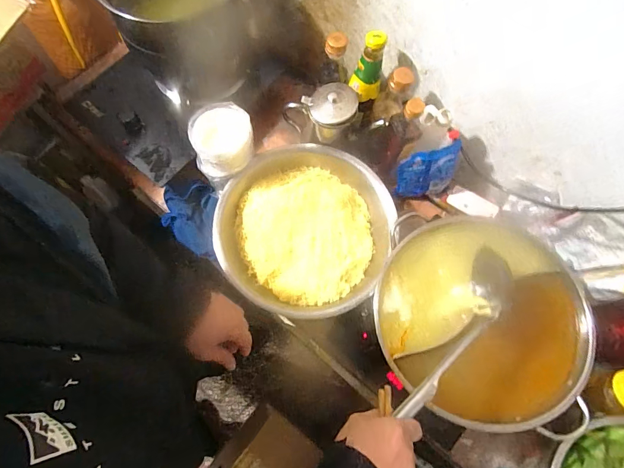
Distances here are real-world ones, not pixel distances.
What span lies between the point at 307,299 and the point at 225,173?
302mm

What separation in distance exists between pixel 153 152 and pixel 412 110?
1.796ft

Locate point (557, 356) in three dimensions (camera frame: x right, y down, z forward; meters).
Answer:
(0.413, 0.208, 0.647)

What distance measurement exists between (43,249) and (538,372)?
2.450ft

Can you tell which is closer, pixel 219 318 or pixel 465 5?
pixel 219 318

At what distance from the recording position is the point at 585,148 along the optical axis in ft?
2.10

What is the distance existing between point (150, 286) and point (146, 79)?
0.57 metres

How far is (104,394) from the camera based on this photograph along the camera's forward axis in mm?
284

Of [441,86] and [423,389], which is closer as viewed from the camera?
[423,389]

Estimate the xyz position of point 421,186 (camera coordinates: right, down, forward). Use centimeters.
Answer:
(23.3, -10.2, 79.7)

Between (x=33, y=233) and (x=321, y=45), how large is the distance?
0.78 m

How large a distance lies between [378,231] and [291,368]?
0.81 meters

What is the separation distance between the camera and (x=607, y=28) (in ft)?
1.69

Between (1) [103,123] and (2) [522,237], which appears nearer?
(2) [522,237]

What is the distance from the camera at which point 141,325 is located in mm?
391

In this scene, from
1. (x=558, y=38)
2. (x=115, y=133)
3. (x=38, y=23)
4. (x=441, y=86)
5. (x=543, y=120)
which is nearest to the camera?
(x=558, y=38)

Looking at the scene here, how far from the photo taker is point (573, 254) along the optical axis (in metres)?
0.79

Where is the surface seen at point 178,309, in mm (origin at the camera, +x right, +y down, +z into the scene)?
(-169, 94, 437)

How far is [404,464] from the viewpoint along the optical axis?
15.21 inches

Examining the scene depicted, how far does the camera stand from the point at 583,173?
0.67 m

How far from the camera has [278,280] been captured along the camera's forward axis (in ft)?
2.37

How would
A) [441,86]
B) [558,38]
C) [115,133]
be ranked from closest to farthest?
[558,38] < [441,86] < [115,133]

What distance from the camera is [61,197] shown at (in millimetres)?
277
